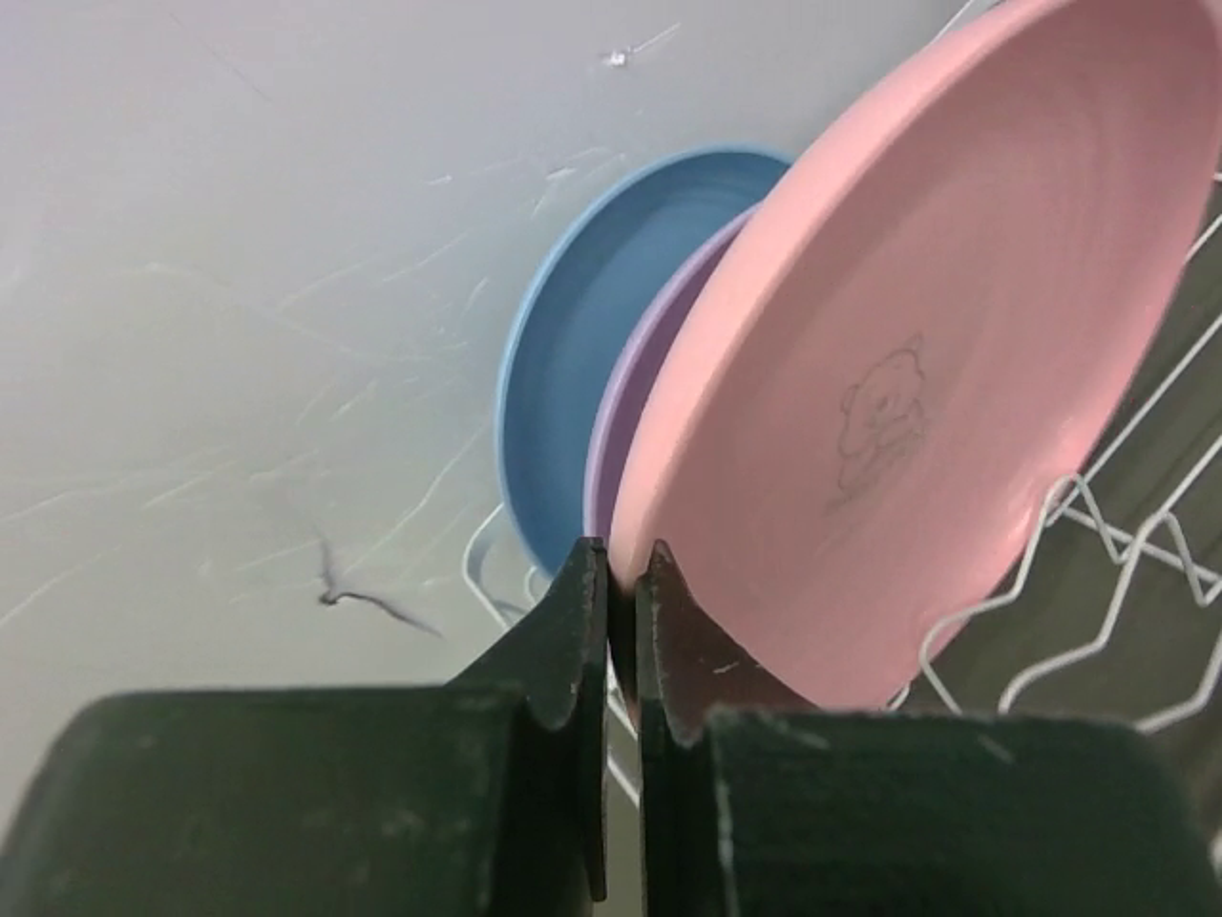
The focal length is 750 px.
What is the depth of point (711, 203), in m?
0.29
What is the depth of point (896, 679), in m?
0.22
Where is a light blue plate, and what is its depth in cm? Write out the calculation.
Location: (596, 285)
Edges: (504, 499), (701, 150)
Size in the image = √((701 − 504)² + (499 − 150)²) = 401 px
Physical size ≈ 14.4 cm
Depth = focal length × physical size / size in the image = 750 × 14.4 / 401 = 26.9 cm
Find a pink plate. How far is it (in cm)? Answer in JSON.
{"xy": [913, 342], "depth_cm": 16.0}
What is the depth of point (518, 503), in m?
0.28
